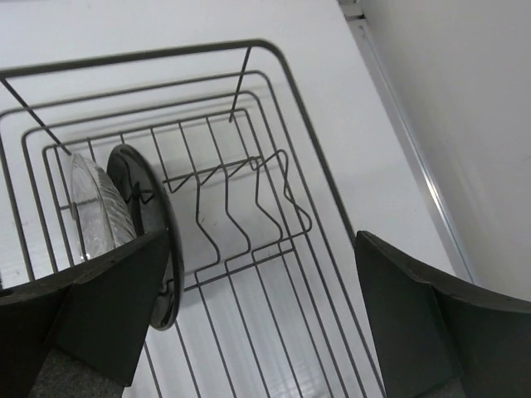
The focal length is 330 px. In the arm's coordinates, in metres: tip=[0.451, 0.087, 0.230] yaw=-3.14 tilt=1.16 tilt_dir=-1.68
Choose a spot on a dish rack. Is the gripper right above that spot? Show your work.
Dish rack: at (268, 325)
Spot straight below the gripper: (220, 266)
Offset right in the picture ≈ 0.053 m
Offset up in the picture ≈ -0.060 m
Picture right, in the arm's axes = (cos(yaw), sin(yaw)) = (cos(-3.14), sin(-3.14)) = (-1.000, -0.002)
Picture up, in the arm's axes = (-sin(yaw), cos(yaw)) = (0.002, -1.000)
Move = offset right * picture right + offset up * picture up = 0.053 * (-1.000, -0.002) + (-0.060) * (0.002, -1.000) = (-0.053, 0.060) m
Target = tip + move = (0.451, 0.087) + (-0.053, 0.060) = (0.398, 0.147) m
Distance to move = sqrt((-0.053)^2 + 0.060^2) = 0.080 m
Lined up (within 0.02 m)? 0.080 >= 0.02, so no
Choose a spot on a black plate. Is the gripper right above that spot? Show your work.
Black plate: at (129, 172)
Spot straight below the gripper: (220, 266)
Offset right in the picture ≈ -0.080 m
Offset up in the picture ≈ 0.061 m
Picture right, in the arm's axes = (cos(yaw), sin(yaw)) = (cos(-3.14), sin(-3.14)) = (-1.000, -0.002)
Picture up, in the arm's axes = (-sin(yaw), cos(yaw)) = (0.002, -1.000)
Move = offset right * picture right + offset up * picture up = -0.080 * (-1.000, -0.002) + 0.061 * (0.002, -1.000) = (0.080, -0.061) m
Target = tip + move = (0.451, 0.087) + (0.080, -0.061) = (0.531, 0.026) m
Distance to move = sqrt(0.080^2 + (-0.061)^2) = 0.101 m
Lined up (within 0.02 m)? 0.101 >= 0.02, so no
